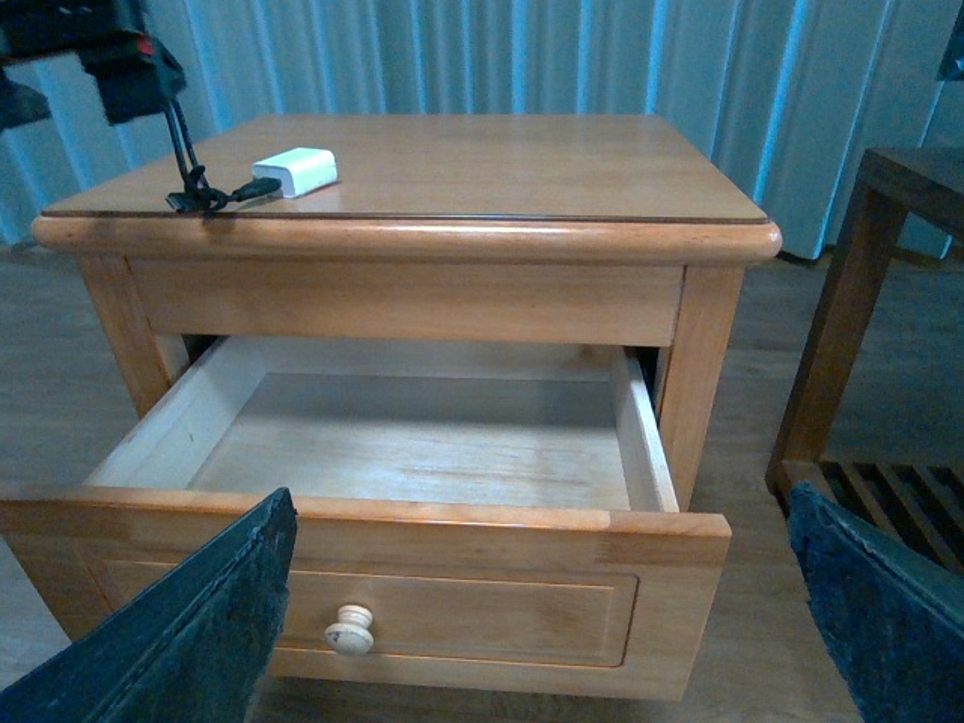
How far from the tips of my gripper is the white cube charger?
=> 0.378 m
